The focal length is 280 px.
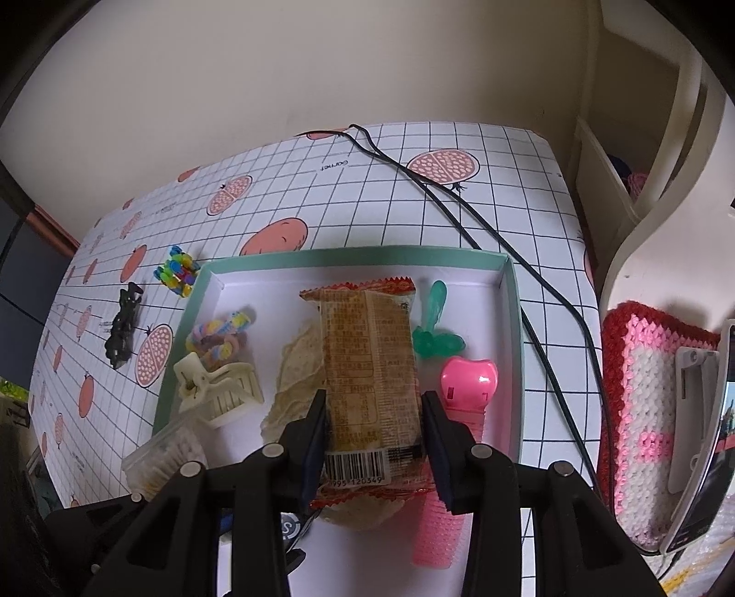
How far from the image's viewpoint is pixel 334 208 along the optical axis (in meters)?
0.234

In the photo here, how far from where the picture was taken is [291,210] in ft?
0.812

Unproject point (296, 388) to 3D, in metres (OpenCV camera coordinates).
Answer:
(-0.035, 0.030, 0.127)

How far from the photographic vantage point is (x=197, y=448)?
138 millimetres

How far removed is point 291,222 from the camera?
239 millimetres

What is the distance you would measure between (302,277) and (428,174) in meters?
0.147

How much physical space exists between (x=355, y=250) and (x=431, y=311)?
2.34 inches

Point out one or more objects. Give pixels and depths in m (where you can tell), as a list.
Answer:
- green clip [434,330]: 0.165 m
- wrapped snack packet [370,358]: 0.110 m
- tray [514,322]: 0.134 m
- crocheted cushion [652,413]
- pastel hair tie [220,338]

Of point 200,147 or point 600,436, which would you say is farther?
point 200,147

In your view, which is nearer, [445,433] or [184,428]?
[445,433]

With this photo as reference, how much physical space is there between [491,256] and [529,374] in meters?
0.072

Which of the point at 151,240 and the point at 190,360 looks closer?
the point at 190,360

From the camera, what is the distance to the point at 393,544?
0.120m

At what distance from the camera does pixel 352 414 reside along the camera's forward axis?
0.098 m

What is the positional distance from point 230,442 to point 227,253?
0.579ft

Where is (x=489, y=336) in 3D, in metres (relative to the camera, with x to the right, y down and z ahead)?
(0.069, 0.007, 0.157)

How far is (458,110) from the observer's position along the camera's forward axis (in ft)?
0.977

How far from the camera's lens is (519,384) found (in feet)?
0.388
